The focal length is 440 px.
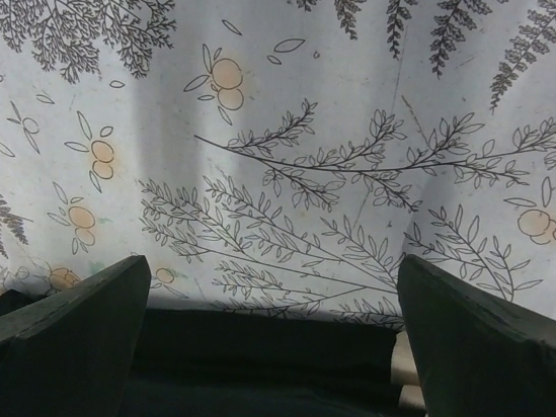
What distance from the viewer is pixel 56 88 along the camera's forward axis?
0.510 feet

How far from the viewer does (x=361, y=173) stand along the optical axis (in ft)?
0.46

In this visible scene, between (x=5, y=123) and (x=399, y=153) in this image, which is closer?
(x=399, y=153)

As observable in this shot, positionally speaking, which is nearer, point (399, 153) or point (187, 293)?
point (399, 153)

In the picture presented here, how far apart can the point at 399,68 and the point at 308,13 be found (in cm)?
3.0

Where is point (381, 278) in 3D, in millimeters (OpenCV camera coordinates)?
(37, 25, 159)

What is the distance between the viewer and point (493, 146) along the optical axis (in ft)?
0.41

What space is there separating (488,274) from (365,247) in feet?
0.14

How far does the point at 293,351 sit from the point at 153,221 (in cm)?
7.5

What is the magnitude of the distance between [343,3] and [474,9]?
0.109 ft

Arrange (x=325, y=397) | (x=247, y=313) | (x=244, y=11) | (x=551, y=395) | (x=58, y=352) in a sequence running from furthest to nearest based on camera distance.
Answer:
(x=247, y=313), (x=325, y=397), (x=244, y=11), (x=58, y=352), (x=551, y=395)

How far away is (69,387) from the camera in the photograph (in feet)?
0.30

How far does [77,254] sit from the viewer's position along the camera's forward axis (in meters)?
0.20

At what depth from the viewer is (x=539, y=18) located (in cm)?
10.8

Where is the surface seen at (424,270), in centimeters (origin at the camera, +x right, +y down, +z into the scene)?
(4.1, 1.8, 12.4)

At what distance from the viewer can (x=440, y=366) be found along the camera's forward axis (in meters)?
0.11

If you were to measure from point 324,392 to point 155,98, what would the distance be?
0.12 metres

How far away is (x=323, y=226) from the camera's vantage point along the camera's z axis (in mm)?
154

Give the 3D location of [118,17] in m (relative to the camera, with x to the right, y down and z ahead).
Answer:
(-0.050, -0.060, 0.136)

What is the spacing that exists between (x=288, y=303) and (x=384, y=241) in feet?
0.16

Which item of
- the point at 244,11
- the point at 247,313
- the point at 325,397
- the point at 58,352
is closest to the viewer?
the point at 58,352

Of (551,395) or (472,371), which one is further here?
(472,371)

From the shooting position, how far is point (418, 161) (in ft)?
0.44
